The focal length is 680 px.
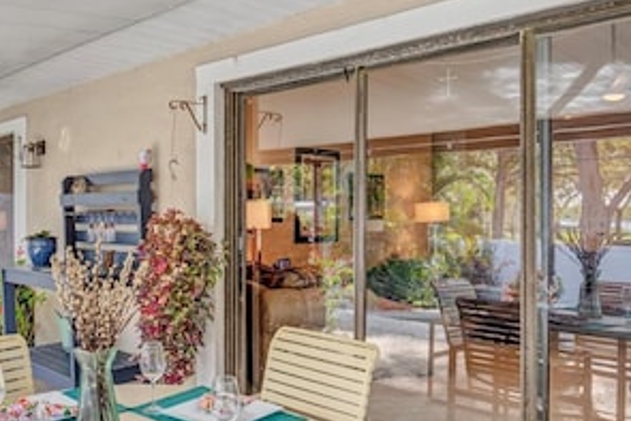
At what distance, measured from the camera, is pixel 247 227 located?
4.41 m

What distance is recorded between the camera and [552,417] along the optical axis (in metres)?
3.22

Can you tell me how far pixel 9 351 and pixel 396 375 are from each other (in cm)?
232

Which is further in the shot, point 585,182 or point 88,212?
point 88,212

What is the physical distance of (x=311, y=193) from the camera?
4343 mm

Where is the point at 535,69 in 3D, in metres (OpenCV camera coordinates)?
(0.90, -0.60, 2.98)

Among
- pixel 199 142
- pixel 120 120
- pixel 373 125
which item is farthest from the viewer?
pixel 120 120

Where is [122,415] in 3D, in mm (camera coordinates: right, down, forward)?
(-668, 704, 2302)

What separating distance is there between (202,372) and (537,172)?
2529mm

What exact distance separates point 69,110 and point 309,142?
8.96ft

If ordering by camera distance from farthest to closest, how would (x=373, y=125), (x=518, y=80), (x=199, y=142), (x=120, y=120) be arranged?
(x=120, y=120), (x=199, y=142), (x=373, y=125), (x=518, y=80)

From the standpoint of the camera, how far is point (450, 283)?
4.00 m

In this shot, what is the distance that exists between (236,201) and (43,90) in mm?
2795

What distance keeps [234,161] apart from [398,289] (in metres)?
1.30

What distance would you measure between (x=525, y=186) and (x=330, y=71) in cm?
124

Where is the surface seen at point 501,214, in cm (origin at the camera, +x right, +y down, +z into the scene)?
(88, 1, 346)

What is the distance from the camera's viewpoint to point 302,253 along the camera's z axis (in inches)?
172

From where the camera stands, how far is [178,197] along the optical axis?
4696 mm

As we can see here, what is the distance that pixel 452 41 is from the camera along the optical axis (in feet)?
10.4

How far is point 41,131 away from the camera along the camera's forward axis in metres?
6.36

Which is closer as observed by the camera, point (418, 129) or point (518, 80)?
point (518, 80)

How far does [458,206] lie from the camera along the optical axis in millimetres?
3814
